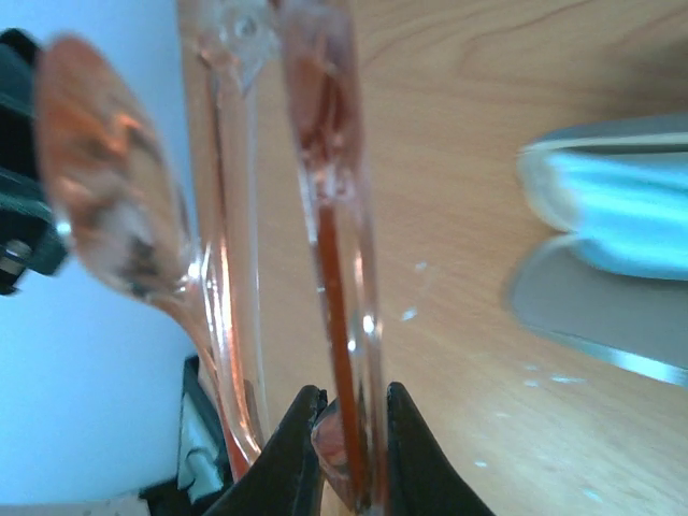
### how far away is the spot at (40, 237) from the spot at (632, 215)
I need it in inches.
9.9 in

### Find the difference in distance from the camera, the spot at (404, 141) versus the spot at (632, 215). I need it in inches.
5.1 in

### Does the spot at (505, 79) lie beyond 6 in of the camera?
Yes

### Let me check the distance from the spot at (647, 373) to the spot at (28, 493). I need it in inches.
35.5 in

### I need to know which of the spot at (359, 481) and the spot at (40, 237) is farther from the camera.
The spot at (40, 237)

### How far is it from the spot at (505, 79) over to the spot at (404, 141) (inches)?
3.4 in

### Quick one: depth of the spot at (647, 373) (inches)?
6.0 in

